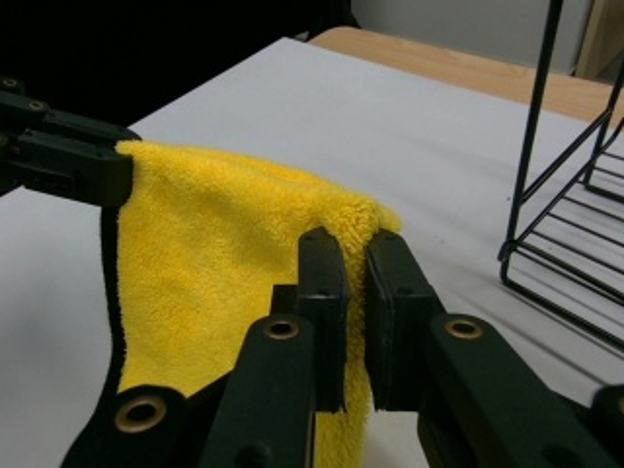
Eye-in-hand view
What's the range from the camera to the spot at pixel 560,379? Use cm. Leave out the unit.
21.7

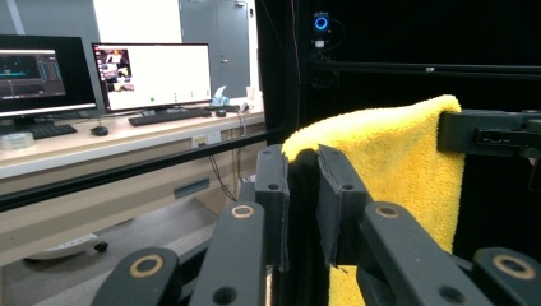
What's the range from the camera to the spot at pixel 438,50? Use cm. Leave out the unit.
100.4

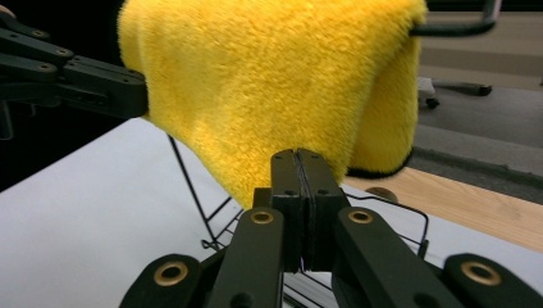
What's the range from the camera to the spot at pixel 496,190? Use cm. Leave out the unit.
110.8

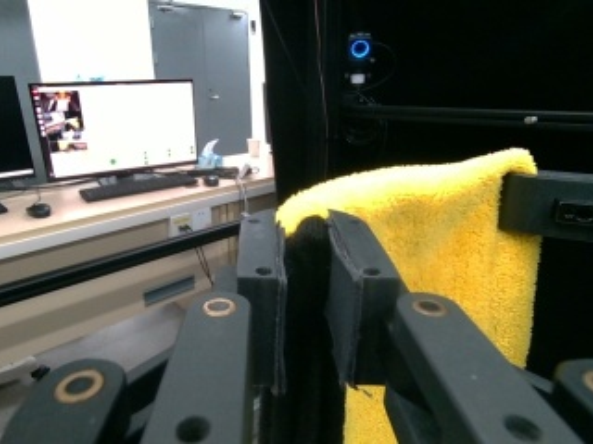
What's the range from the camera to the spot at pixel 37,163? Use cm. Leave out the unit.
142.0

